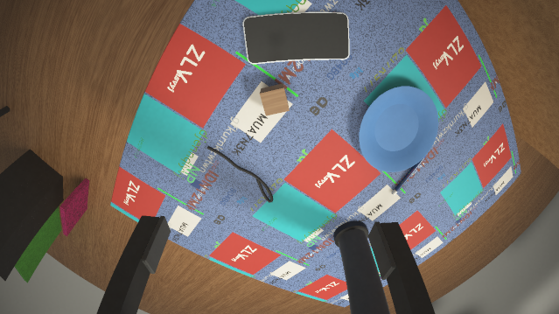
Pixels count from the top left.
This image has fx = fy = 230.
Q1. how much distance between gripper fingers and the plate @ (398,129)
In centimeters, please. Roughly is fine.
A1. That's about 38 cm.

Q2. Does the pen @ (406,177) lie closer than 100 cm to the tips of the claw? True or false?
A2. True.

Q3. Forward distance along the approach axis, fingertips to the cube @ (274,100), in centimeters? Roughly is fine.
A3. About 26 cm.

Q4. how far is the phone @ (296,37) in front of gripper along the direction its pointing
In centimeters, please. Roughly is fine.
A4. 30 cm in the pointing direction.

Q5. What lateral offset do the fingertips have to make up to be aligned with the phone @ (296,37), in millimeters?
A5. 35 mm to the right, roughly.

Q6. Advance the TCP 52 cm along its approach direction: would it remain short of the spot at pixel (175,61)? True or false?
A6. False.

